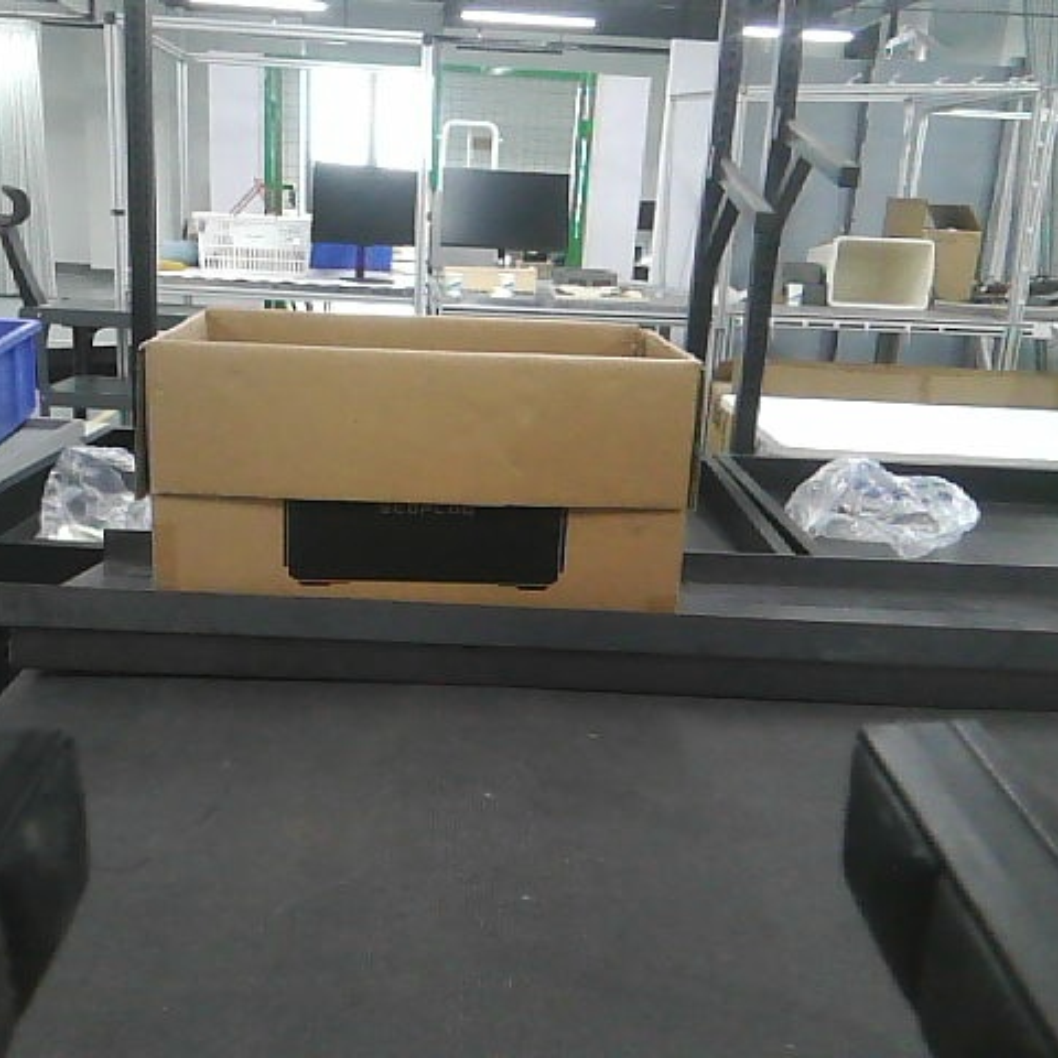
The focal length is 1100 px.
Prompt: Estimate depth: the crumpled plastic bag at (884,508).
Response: 166.0 centimeters.

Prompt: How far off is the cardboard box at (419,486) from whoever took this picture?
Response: 89.4 centimeters.

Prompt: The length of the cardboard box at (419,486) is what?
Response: 43.7 centimeters.

